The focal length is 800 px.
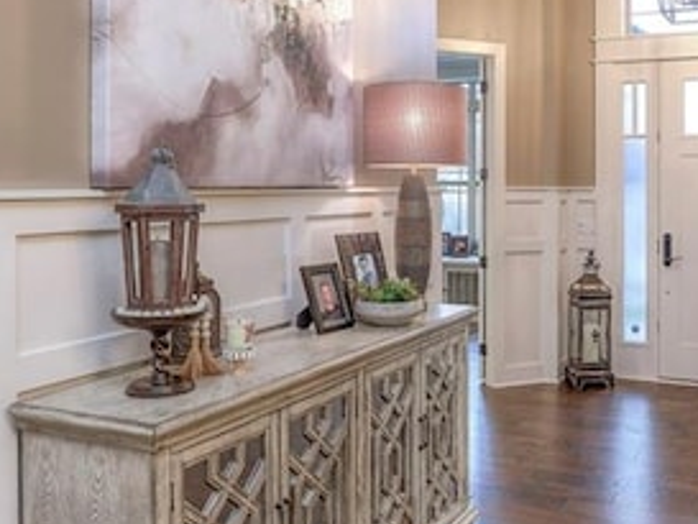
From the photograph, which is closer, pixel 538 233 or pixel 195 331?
pixel 195 331

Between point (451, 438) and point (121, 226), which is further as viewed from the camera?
point (451, 438)

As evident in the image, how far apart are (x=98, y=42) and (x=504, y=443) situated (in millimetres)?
3033

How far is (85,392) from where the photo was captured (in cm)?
194

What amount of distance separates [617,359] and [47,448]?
4406 millimetres

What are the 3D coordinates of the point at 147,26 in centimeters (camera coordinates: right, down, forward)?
(-49, -59, 207)

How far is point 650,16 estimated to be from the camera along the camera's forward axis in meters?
5.21

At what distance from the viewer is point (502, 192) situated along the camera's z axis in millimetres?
5301

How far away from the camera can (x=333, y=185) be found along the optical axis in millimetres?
2903

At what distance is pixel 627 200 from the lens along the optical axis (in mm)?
5373

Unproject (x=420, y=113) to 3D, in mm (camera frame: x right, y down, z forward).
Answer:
(265, -539, 2859)

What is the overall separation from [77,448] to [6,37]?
868 mm

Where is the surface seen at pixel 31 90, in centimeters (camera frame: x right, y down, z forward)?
(-67, -38, 186)

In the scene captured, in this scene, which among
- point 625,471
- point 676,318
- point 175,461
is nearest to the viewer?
point 175,461

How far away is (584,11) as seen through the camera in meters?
5.40

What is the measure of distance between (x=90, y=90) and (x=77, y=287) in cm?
46

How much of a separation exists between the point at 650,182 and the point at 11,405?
450 centimetres

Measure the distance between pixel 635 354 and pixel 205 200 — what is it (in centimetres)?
396

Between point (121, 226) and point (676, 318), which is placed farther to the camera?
point (676, 318)

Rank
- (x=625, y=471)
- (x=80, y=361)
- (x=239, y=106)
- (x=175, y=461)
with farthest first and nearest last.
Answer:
(x=625, y=471)
(x=239, y=106)
(x=80, y=361)
(x=175, y=461)

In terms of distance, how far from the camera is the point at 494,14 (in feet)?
17.1

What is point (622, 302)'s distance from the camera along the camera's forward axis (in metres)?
5.45

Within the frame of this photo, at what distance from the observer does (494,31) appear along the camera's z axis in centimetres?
523
